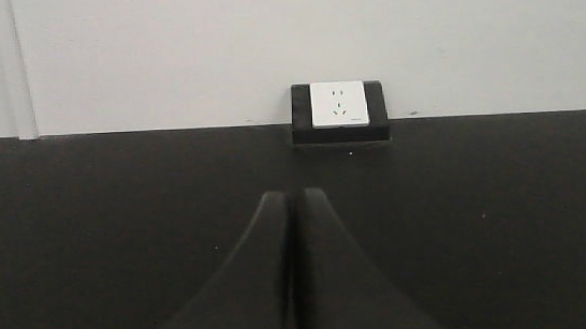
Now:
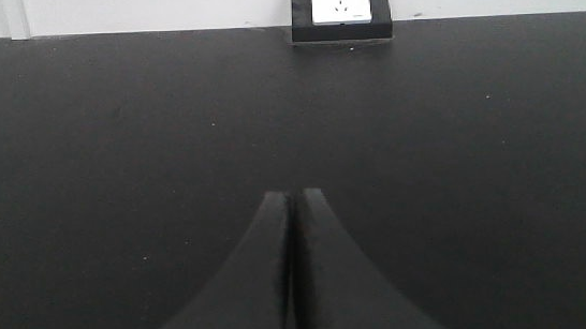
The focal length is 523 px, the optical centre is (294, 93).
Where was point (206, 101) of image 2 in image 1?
[208, 216]
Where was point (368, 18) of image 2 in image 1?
[366, 122]
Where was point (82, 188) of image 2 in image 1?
[85, 325]
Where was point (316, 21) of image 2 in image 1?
[315, 125]
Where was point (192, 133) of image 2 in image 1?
[194, 257]
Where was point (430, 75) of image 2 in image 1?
[428, 186]
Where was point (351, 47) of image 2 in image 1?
[350, 151]
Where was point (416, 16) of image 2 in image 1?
[412, 114]
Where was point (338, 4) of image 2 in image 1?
[337, 107]
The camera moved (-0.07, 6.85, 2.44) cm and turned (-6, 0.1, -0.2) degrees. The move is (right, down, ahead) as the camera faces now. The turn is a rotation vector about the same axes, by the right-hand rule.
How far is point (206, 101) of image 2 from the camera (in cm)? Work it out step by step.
In image 1: (208, 216)
Lens distortion: small
Corrected for the turn = (208, 216) rotated by (6, -0.1, 0.2) degrees = (208, 159)
Shift in y = 159 - 101 = 58 px
Pixels from centre = 159 - 93 = 66 px
Depth = (focal length * move down - pixels from centre * move ahead) / shift = (523 * 6.85 - 66 * 2.44) / 58 = (3582.55 - 161.04) / 58 = 3421.51 / 58 = 59.0 cm
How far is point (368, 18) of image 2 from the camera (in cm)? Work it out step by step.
In image 1: (366, 122)
Lens distortion: small
Corrected for the turn = (366, 122) rotated by (6, -0.1, 0.2) degrees = (365, 67)
Shift in y = 67 - 18 = 49 px
Pixels from centre = 67 - 93 = -26 px
Depth = (focal length * move down - pixels from centre * move ahead) / shift = (523 * 6.85 - (-26) * 2.44) / 49 = (3582.55 - (-63.44)) / 49 = 3645.99 / 49 = 74.4 cm
